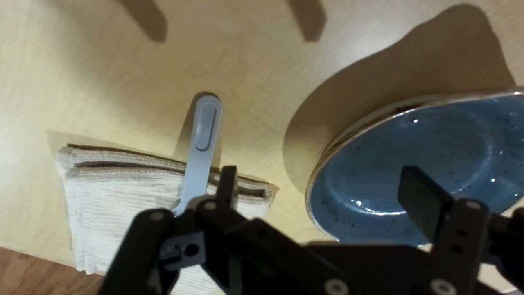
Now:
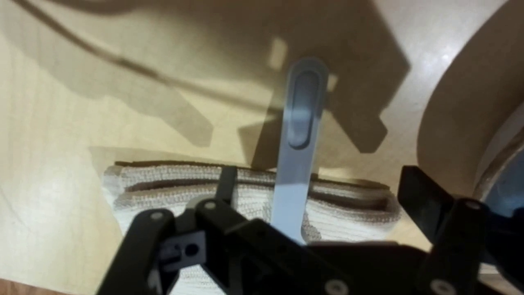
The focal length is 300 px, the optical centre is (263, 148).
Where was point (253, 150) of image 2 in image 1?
[173, 147]
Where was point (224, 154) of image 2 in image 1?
[152, 147]
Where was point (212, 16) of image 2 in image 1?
[148, 62]
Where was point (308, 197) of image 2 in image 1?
[208, 183]
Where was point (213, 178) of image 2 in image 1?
[142, 163]
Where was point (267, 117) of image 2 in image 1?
[184, 127]
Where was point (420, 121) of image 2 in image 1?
[282, 141]
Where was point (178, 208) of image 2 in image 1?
[113, 182]
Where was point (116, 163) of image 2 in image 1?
[68, 145]
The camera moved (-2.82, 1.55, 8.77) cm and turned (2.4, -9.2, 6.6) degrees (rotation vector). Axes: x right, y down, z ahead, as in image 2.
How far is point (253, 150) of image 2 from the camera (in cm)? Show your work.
In image 1: (173, 147)
Lens distortion: small
Corrected for the turn = (173, 147) rotated by (-2.4, 9.2, -6.6) degrees = (224, 167)
Parallax in x = 224 - 253 = -29 px
Pixels from centre = 224 - 263 = -39 px
Depth = (focal length · move right - pixels from centre · move ahead) / parallax = (300 · (-2.82) - (-39) · 8.77) / (-29) = (-846 - (-342.03)) / (-29) = -503.97 / (-29) = 17.4 cm
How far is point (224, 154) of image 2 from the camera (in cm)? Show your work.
In image 1: (152, 147)
Lens distortion: small
Corrected for the turn = (152, 147) rotated by (-2.4, 9.2, -6.6) degrees = (205, 169)
Parallax in x = 205 - 224 = -19 px
Pixels from centre = 205 - 263 = -58 px
Depth = (focal length · move right - pixels from centre · move ahead) / parallax = (300 · (-2.82) - (-58) · 8.77) / (-19) = (-846 - (-508.66)) / (-19) = -337.34 / (-19) = 17.8 cm
